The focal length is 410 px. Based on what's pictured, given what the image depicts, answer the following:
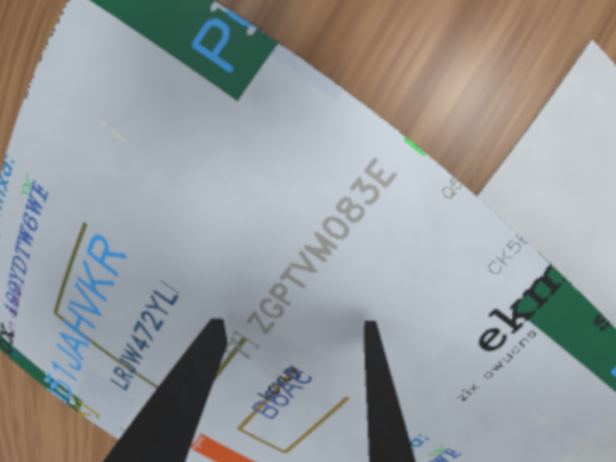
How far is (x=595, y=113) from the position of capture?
0.095 metres

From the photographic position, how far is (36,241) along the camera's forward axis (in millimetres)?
120

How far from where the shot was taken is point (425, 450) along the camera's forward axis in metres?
0.135

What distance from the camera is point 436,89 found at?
101 millimetres

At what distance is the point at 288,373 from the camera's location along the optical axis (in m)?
0.126

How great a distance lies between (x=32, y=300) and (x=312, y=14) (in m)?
0.139

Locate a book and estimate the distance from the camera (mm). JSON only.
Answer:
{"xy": [285, 244], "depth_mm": 110}

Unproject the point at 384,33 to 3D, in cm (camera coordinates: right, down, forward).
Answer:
(1.9, -5.3, 9.8)

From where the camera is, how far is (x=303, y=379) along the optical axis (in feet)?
0.415

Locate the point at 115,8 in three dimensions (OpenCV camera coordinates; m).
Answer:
(-0.054, -0.060, 0.091)

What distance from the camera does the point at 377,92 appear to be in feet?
0.340

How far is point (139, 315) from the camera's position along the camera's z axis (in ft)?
0.409
